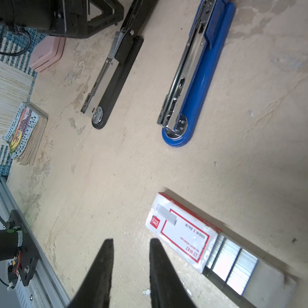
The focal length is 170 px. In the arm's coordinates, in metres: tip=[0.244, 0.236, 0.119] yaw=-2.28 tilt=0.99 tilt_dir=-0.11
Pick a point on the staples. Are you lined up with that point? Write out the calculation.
Staples: at (232, 263)
Going straight down, the gripper lands at: (194, 232)
Offset right in the picture ≈ 0.027 m
Offset up in the picture ≈ -0.021 m
Picture right, in the arm's axes = (cos(yaw), sin(yaw)) = (cos(-2.28), sin(-2.28)) = (-0.651, -0.759)
Picture up, in the arm's axes = (-sin(yaw), cos(yaw)) = (0.759, -0.651)
Move = offset right * picture right + offset up * picture up = 0.027 * (-0.651, -0.759) + (-0.021) * (0.759, -0.651) = (-0.034, -0.007) m
Goal = tip + move = (0.244, 0.236) + (-0.034, -0.007) = (0.210, 0.229) m
Distance to move = sqrt((-0.034)^2 + (-0.007)^2) = 0.035 m
Lined up (within 0.02 m)? 0.035 >= 0.02, so no
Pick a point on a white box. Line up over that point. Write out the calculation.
White box: at (180, 234)
Going straight down, the gripper lands at: (194, 232)
Offset right in the picture ≈ -0.013 m
Offset up in the picture ≈ -0.002 m
Picture right, in the arm's axes = (cos(yaw), sin(yaw)) = (cos(-2.28), sin(-2.28)) = (-0.651, -0.759)
Picture up, in the arm's axes = (-sin(yaw), cos(yaw)) = (0.759, -0.651)
Move = offset right * picture right + offset up * picture up = -0.013 * (-0.651, -0.759) + (-0.002) * (0.759, -0.651) = (0.007, 0.011) m
Goal = tip + move = (0.244, 0.236) + (0.007, 0.011) = (0.251, 0.247) m
Distance to move = sqrt(0.007^2 + 0.011^2) = 0.013 m
Lined up before moving (within 0.02 m)? 0.013 < 0.02, so yes
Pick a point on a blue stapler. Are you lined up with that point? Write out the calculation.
Blue stapler: at (195, 74)
Going straight down, the gripper lands at: (194, 232)
Offset right in the picture ≈ 0.023 m
Offset up in the picture ≈ 0.145 m
Picture right, in the arm's axes = (cos(yaw), sin(yaw)) = (cos(-2.28), sin(-2.28)) = (-0.651, -0.759)
Picture up, in the arm's axes = (-sin(yaw), cos(yaw)) = (0.759, -0.651)
Move = offset right * picture right + offset up * picture up = 0.023 * (-0.651, -0.759) + 0.145 * (0.759, -0.651) = (0.095, -0.112) m
Goal = tip + move = (0.244, 0.236) + (0.095, -0.112) = (0.339, 0.124) m
Distance to move = sqrt(0.095^2 + (-0.112)^2) = 0.147 m
Lined up (within 0.02 m)? 0.147 >= 0.02, so no
